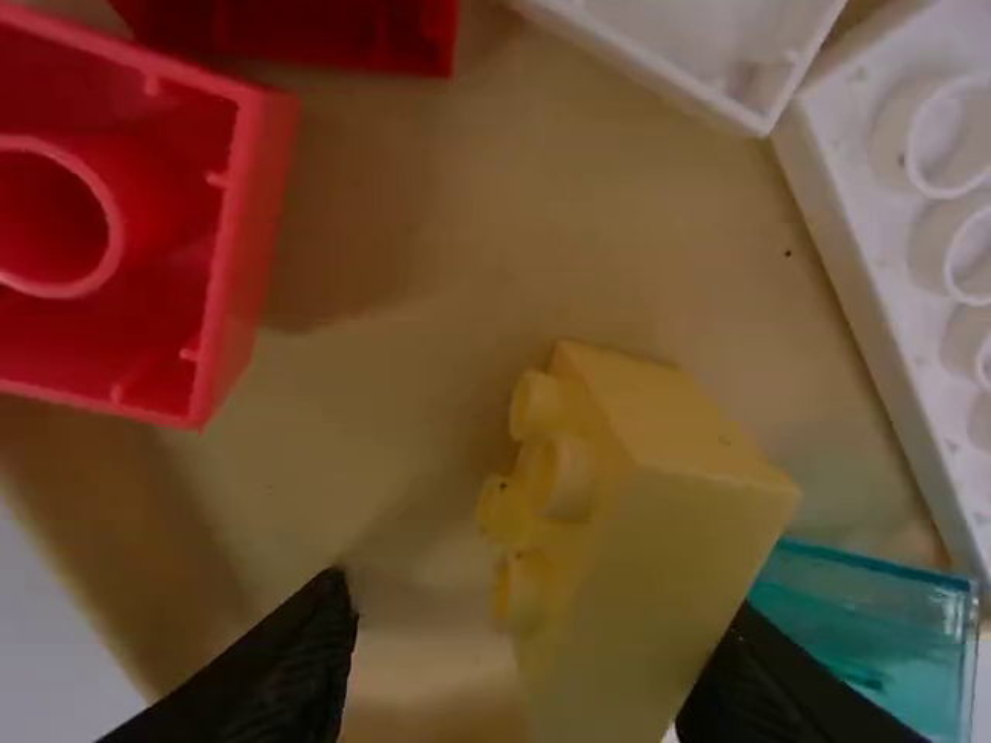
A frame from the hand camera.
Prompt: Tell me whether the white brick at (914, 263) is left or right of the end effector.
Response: Right

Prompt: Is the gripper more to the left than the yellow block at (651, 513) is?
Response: Yes

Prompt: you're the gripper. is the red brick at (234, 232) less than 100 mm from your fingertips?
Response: Yes

